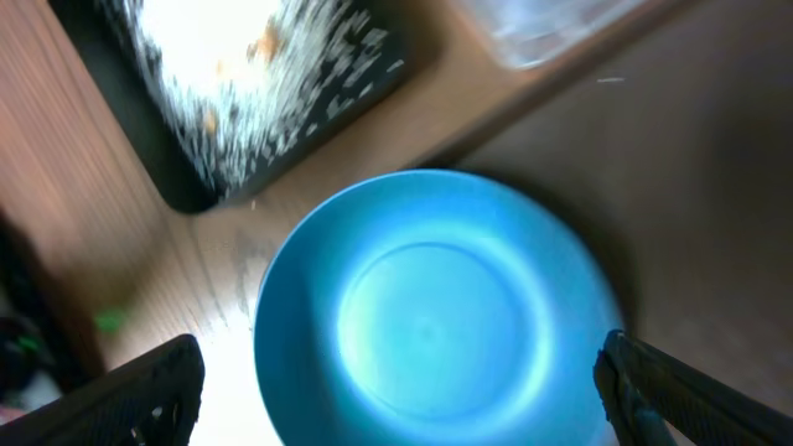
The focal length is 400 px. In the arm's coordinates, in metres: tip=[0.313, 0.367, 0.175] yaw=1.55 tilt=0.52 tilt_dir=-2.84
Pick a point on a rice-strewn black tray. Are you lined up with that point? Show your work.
Rice-strewn black tray: pixel (94, 31)
Where the gripper would land: (439, 290)
Offset right in the image ≈ -0.268 m
Offset up in the image ≈ 0.193 m
Image right, in the arm's axes = (cos(yaw), sin(yaw)) = (cos(1.55), sin(1.55)) = (0.021, 1.000)
Image up, in the arm's axes = (-sin(yaw), cos(yaw)) = (-1.000, 0.021)
Move = offset right × image right + offset up × image up = -0.268 × (0.021, 1.000) + 0.193 × (-1.000, 0.021) = (-0.199, -0.264) m
Target = tip + move = (0.313, 0.367) + (-0.199, -0.264) = (0.114, 0.103) m
Distance to move = √((-0.199)² + (-0.264)²) = 0.331 m
Lined up (within 0.02 m)? 0.331 ≥ 0.02, so no
